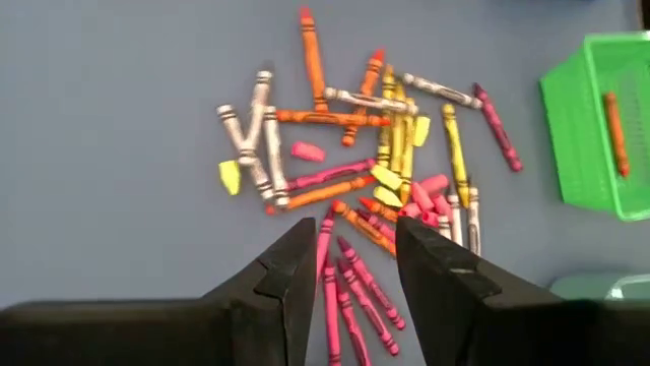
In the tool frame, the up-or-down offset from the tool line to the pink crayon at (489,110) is 1.1 centimetres up.
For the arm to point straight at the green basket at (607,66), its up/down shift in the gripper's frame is 4.9 centimetres up.
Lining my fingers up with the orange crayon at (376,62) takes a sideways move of 3.4 centimetres to the right.
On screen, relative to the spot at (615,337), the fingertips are higher.
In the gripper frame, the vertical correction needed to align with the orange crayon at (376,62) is 5.2 centimetres up.
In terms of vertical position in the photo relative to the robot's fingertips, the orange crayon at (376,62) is further up.
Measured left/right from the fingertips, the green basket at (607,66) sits 27.2 centimetres to the right.
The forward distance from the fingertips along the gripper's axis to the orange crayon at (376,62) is 20.2 centimetres.
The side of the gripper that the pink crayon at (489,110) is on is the right.
